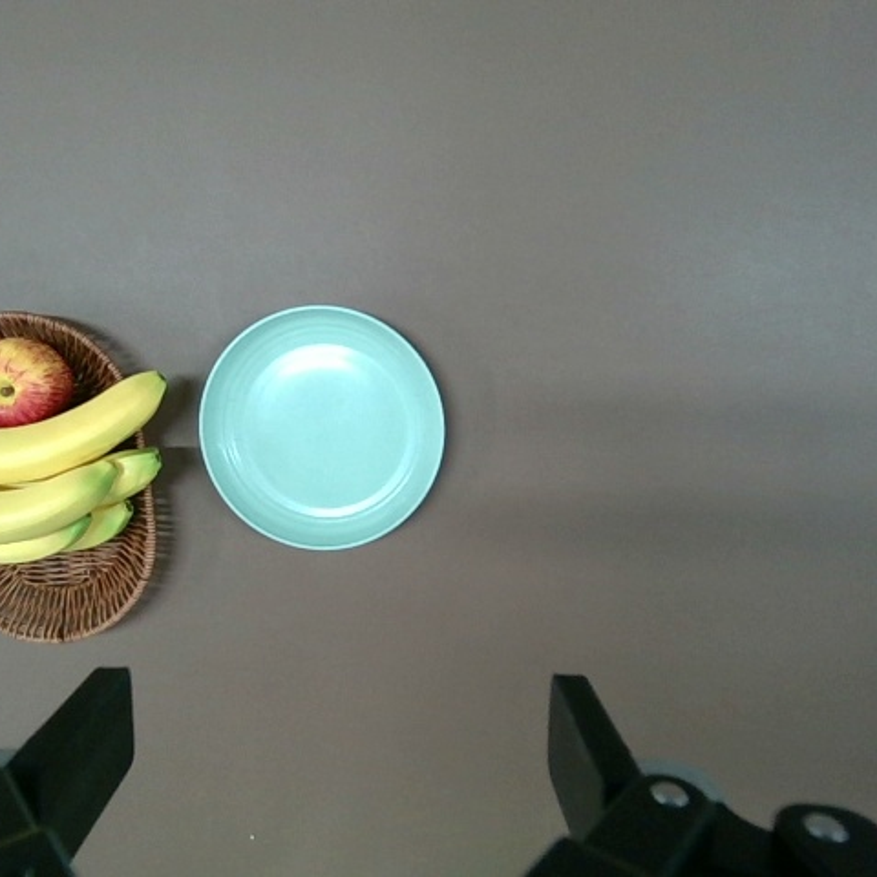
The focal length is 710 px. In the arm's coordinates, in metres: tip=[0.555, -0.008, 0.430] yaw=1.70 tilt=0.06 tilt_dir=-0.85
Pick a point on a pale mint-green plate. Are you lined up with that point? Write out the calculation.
Pale mint-green plate: at (322, 430)
Spot straight below the gripper: (402, 458)
Offset right in the picture ~ -0.065 m
Offset up in the picture ~ 0.025 m
Picture right, in the arm's axes = (cos(yaw), sin(yaw)) = (cos(1.70), sin(1.70)) = (-0.129, 0.992)
Picture up, in the arm's axes = (-sin(yaw), cos(yaw)) = (-0.992, -0.129)
Move = offset right * picture right + offset up * picture up = -0.065 * (-0.129, 0.992) + 0.025 * (-0.992, -0.129) = (-0.016, -0.068) m
New position = tip + move = (0.555, -0.008) + (-0.016, -0.068) = (0.539, -0.076) m
Distance to move = sqrt((-0.016)**2 + (-0.068)**2) = 0.070 m
Lined up (within 0.02 m)? 0.070 >= 0.02, so no
